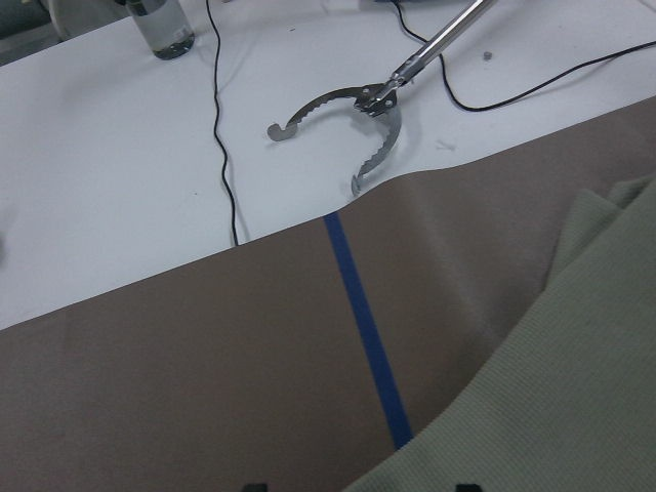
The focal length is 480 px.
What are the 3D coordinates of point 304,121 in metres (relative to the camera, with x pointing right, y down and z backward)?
(-0.027, -0.145, -0.542)

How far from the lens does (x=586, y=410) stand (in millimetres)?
231

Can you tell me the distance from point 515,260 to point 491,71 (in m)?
0.339

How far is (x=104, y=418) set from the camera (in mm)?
273

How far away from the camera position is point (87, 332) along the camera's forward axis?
30.8cm

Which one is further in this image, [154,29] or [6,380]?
[154,29]

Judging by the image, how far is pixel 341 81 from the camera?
1.869 ft

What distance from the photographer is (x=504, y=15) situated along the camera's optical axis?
591mm

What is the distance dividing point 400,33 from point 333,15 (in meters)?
0.109

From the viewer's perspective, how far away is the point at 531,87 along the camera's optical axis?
51.5 centimetres

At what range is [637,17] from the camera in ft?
1.797

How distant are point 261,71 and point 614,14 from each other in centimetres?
42.8

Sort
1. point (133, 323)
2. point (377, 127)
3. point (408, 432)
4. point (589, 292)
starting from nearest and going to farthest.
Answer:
point (408, 432) → point (589, 292) → point (133, 323) → point (377, 127)

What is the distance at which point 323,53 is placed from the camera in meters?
0.609

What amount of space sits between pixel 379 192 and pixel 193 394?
0.577ft

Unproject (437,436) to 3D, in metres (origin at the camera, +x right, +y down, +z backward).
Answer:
(0.054, 0.093, -0.236)

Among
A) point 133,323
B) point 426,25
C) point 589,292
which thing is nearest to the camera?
point 589,292

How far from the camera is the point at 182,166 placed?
21.06 inches

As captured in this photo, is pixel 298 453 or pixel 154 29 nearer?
pixel 298 453

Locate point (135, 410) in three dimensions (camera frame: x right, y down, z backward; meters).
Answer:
(-0.110, 0.092, -0.272)

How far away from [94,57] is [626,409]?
77.2 centimetres

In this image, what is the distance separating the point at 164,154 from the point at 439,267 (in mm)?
388

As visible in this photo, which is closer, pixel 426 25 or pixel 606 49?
pixel 606 49
